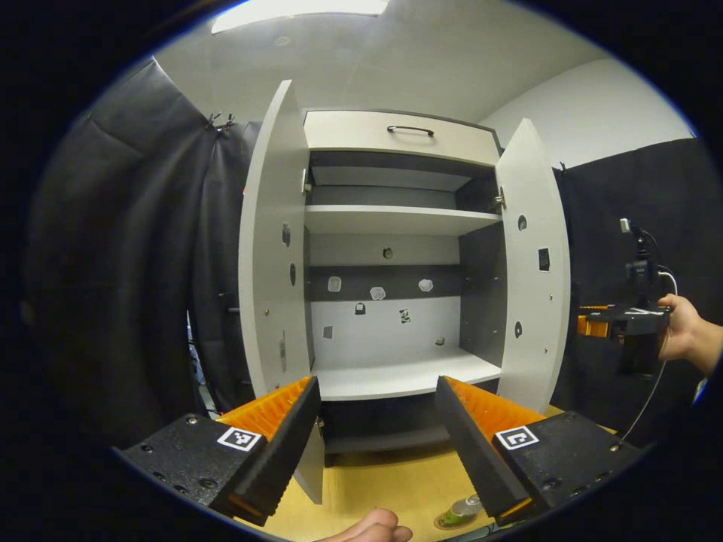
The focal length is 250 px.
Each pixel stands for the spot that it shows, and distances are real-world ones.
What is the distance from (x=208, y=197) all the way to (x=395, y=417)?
100.8 cm

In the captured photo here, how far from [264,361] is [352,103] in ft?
6.985

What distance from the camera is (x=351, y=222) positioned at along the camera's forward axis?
590 millimetres

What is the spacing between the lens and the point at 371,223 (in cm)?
59.9

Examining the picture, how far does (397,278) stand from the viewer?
73.7 cm

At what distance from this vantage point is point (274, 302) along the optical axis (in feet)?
0.835

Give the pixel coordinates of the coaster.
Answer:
(446, 522)

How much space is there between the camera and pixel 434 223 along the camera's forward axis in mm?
589

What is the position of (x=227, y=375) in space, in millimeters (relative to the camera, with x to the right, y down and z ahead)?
(-482, 412, 684)

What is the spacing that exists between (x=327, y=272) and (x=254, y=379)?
0.539 metres

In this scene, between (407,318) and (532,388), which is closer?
(532,388)

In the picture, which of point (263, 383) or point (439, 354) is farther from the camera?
point (439, 354)

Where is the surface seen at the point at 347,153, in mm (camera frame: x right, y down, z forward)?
(-36, -301, 487)

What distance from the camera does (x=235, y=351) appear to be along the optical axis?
2.329 ft

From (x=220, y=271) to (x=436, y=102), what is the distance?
6.743 ft

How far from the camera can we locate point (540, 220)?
36.9cm

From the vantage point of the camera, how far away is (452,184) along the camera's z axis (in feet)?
2.221

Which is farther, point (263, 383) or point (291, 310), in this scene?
point (291, 310)
